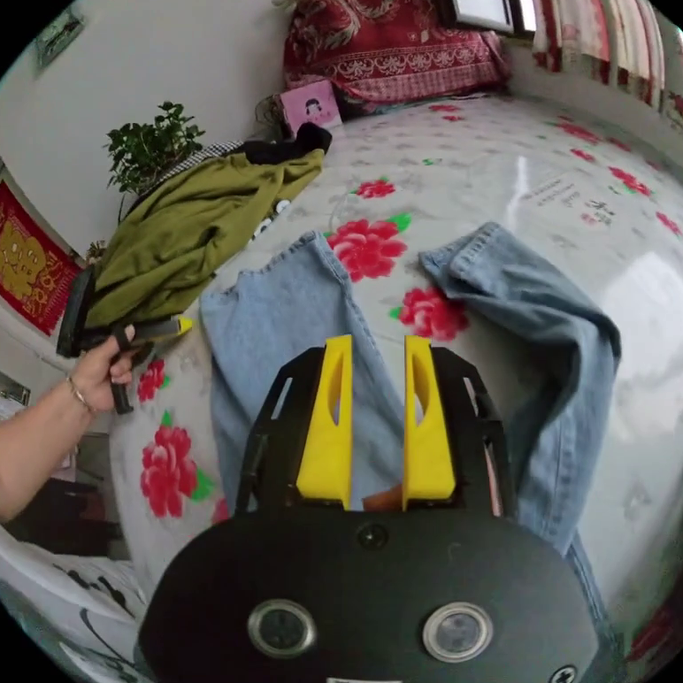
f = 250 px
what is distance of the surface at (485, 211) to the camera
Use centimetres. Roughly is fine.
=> 34 cm
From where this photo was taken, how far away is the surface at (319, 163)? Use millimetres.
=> 545 mm
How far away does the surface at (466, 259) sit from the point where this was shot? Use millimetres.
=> 264 mm
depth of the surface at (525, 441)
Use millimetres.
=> 175 mm
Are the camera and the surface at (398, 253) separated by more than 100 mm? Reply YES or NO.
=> YES
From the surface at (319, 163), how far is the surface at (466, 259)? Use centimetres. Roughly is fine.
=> 50 cm
